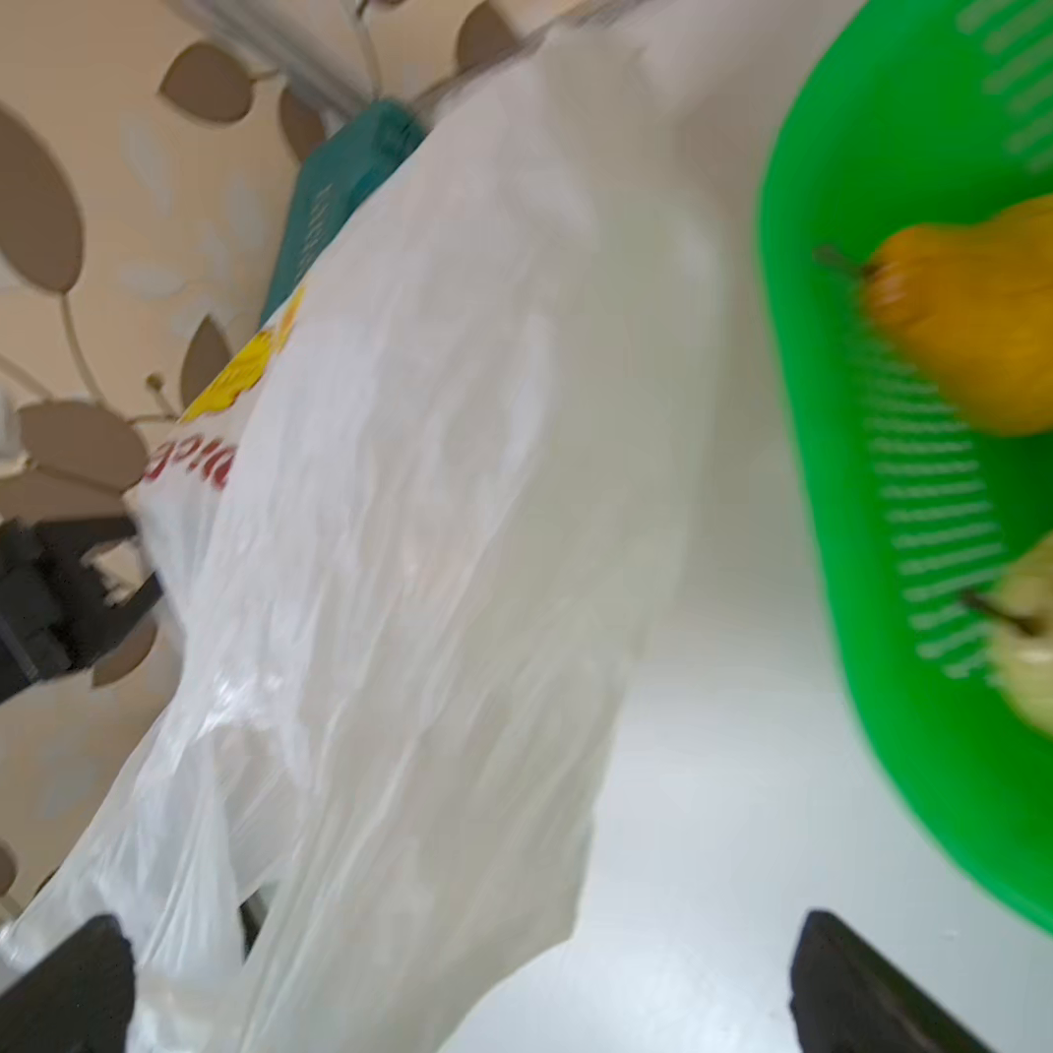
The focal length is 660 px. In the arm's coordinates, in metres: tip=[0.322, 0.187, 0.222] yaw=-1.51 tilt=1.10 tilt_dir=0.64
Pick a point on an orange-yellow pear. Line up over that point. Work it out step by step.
Orange-yellow pear: pixel (1034, 309)
Going straight down, the gripper lands at: (902, 904)
Gap right in the image ≈ 0.083 m
Gap up in the image ≈ 0.155 m
Image right, in the arm's axes = (cos(yaw), sin(yaw)) = (cos(-1.51), sin(-1.51)) = (0.061, -0.998)
Image up, in the arm's axes = (-sin(yaw), cos(yaw)) = (0.998, 0.061)
Move = gap right × image right + gap up × image up = 0.083 × (0.061, -0.998) + 0.155 × (0.998, 0.061) = (0.160, -0.073) m
Goal = tip + move = (0.322, 0.187) + (0.160, -0.073) = (0.482, 0.114) m
Distance to move = √(0.160² + (-0.073)²) = 0.176 m
Lined up already (within 0.02 m)? 0.176 ≥ 0.02, so no
